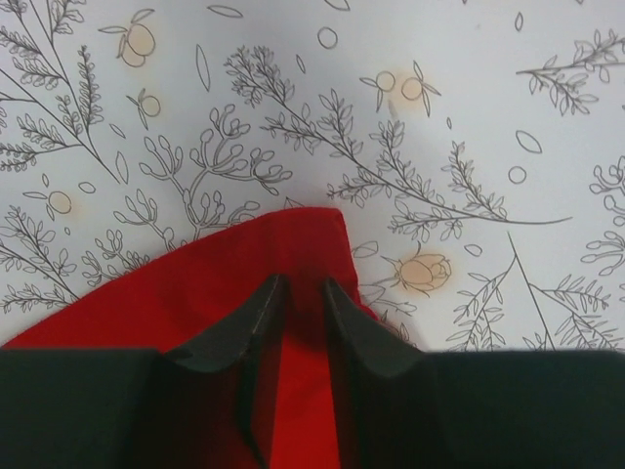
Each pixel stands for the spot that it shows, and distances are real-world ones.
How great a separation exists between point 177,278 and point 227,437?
10.4 centimetres

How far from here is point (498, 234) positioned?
0.141m

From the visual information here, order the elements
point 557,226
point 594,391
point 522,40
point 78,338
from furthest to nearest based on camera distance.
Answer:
point 78,338 → point 557,226 → point 522,40 → point 594,391

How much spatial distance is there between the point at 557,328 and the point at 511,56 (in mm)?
107

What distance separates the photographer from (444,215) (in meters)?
0.139

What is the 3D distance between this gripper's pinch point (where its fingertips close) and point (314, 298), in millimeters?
8

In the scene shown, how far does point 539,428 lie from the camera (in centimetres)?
2.9

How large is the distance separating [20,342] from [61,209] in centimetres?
7.3

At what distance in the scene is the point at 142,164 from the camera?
0.459ft

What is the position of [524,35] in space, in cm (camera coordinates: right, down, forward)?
(6.8, -6.2, 11.6)

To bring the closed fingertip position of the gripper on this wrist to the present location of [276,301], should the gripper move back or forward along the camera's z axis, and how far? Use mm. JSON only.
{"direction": "back", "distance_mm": 34}

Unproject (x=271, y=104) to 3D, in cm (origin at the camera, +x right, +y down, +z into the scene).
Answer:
(-1.1, -4.5, 12.9)

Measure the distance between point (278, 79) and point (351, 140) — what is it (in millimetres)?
31

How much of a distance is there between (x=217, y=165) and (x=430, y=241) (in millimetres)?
83

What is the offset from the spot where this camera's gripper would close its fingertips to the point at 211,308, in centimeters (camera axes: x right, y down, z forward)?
(-3.7, 1.0, 0.6)

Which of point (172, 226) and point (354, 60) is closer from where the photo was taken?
point (354, 60)

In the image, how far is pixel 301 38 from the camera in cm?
12.1

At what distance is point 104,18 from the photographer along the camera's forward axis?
0.122 meters

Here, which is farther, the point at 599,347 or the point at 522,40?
the point at 599,347

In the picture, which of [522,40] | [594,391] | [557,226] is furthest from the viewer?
[557,226]

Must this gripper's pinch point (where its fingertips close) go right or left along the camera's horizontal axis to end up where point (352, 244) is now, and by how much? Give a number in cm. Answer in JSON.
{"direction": "right", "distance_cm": 1.9}

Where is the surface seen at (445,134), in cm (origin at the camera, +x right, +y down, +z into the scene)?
(4.8, -3.5, 12.8)

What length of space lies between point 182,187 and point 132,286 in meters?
0.048

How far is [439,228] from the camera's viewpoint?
0.141 metres

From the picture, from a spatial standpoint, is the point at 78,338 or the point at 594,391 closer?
the point at 594,391

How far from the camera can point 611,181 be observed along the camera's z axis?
13.1 cm

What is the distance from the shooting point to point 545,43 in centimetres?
11.7
